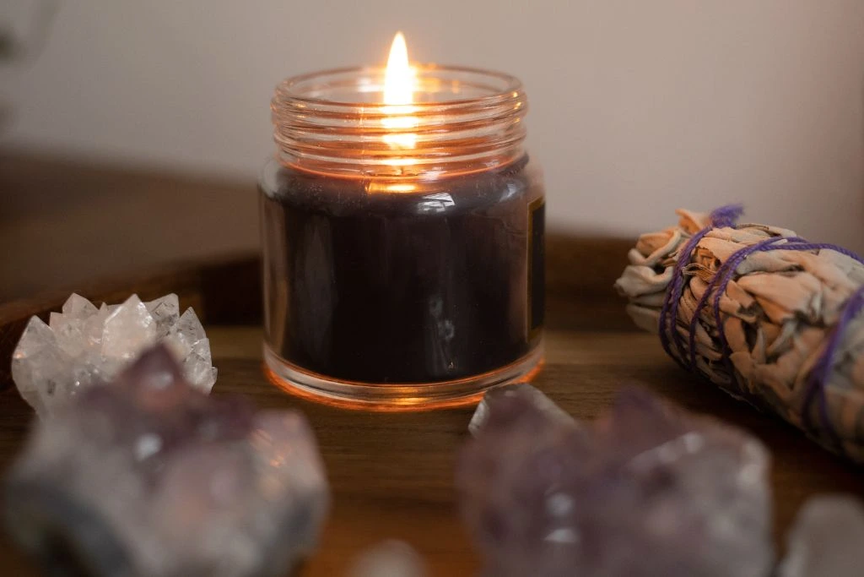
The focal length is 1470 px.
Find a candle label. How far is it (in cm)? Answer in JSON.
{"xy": [537, 265], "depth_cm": 38.1}
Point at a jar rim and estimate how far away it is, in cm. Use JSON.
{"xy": [398, 132], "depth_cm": 36.0}
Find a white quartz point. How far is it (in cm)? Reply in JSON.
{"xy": [104, 346], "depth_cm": 34.7}
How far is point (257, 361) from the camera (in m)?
0.40
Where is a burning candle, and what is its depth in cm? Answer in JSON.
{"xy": [402, 236], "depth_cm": 35.1}
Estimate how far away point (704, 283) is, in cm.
35.4
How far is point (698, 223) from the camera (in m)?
0.38
